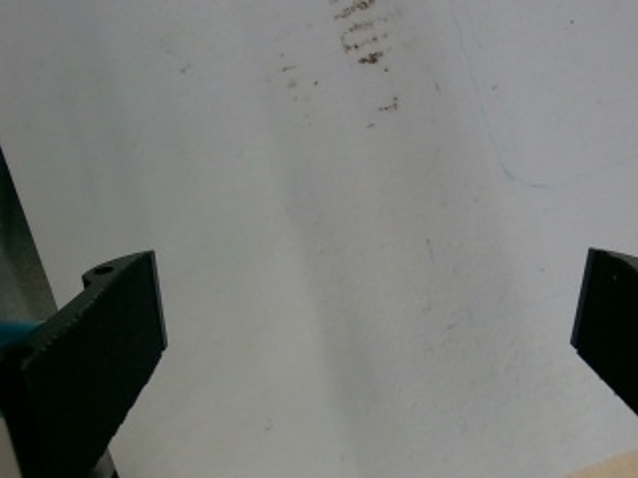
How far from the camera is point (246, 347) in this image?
0.280 m

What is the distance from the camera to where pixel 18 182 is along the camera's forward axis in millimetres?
268

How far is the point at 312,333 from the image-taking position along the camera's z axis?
28.3 cm

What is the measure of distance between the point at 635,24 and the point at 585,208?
13.1 centimetres

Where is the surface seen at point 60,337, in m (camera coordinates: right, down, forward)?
(-0.038, 0.015, 0.064)

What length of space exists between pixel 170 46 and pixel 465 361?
0.922 feet

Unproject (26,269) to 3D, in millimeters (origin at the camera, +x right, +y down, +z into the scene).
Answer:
(-233, 25, 345)

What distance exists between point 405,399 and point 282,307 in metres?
0.103

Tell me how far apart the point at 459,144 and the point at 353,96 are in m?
0.077

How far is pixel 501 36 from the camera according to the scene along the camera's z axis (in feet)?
0.944

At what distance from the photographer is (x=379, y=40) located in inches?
11.09

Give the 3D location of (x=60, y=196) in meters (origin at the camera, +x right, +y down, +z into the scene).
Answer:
(-0.162, -0.027, 0.270)

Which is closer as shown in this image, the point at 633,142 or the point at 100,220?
the point at 100,220

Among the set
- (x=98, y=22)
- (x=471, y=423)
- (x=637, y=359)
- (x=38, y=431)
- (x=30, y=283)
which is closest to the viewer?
(x=38, y=431)

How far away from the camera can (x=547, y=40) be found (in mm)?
290

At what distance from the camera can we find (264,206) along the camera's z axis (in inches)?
11.01

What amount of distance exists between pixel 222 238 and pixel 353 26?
0.529ft

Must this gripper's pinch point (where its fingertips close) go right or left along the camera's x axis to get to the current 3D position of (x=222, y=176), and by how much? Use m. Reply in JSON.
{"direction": "left", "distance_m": 0.071}

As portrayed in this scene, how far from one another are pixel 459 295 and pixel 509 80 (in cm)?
14.8

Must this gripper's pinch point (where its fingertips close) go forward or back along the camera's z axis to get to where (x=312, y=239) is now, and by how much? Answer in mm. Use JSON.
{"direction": "forward", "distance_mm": 170}

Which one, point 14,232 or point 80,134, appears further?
point 14,232

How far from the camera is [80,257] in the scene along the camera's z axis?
272mm

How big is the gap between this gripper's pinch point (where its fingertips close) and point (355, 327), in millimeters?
181

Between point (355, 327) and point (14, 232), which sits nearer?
point (355, 327)

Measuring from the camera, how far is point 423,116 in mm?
286

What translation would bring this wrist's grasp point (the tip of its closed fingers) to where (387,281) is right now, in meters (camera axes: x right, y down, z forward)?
(0.036, 0.022, 0.174)

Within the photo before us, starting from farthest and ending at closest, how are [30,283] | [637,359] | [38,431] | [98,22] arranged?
[30,283] > [98,22] > [637,359] > [38,431]
